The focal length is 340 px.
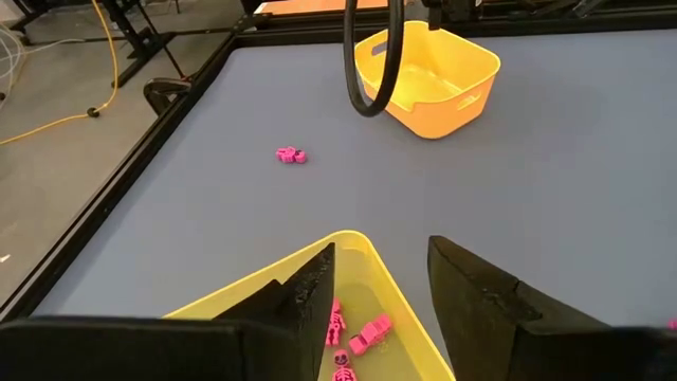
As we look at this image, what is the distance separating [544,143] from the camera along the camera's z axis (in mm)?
337

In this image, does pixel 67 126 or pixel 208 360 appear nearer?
pixel 208 360

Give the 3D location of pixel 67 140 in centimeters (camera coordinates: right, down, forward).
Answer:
(-171.6, -33.5, 212.0)

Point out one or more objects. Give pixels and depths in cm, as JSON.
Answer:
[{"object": "yellow tray", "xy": [360, 246], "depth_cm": 23.9}]

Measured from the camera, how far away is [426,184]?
33.2cm

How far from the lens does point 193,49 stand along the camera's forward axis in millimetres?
2597

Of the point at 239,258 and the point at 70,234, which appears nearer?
the point at 239,258

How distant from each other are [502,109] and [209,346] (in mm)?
407

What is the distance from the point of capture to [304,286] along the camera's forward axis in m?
0.071

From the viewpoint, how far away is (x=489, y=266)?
0.269ft

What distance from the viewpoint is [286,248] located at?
0.315 meters

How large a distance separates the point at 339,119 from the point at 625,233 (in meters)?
0.299

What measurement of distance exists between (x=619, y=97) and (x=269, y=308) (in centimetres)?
44.1

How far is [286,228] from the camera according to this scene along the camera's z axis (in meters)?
0.330

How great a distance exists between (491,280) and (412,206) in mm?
247

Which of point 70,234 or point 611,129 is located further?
point 70,234

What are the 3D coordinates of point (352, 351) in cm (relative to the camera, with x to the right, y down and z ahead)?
(0.8, 11.4, 24.6)

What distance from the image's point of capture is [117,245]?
355 mm
